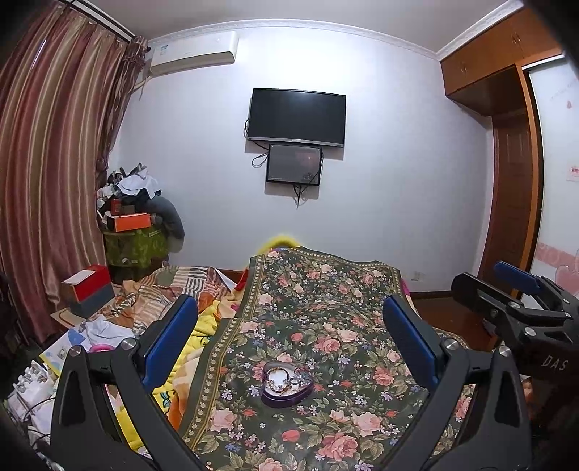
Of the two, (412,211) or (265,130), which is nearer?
(265,130)

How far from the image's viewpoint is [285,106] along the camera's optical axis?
4.924 ft

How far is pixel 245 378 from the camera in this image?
36.8cm

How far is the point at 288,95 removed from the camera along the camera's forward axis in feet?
4.866

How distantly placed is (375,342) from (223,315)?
49.0cm

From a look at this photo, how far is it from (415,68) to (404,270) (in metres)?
1.974

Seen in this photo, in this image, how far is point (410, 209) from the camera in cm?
171.6

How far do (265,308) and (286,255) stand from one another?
1.096ft

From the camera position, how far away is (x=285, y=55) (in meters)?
1.460

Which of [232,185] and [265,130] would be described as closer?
[265,130]

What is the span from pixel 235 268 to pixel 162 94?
1.772 metres

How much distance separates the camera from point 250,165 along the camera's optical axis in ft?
5.437

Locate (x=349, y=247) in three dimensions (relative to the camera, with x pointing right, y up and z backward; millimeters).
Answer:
(483, -117, -1792)

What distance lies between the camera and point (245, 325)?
0.543m

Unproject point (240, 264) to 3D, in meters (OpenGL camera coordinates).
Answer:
(-0.421, -0.262, -1.827)

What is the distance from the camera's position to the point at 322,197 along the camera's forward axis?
1.705 meters

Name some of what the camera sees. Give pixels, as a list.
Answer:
- beaded bracelet [279,379]

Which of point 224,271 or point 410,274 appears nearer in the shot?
point 224,271
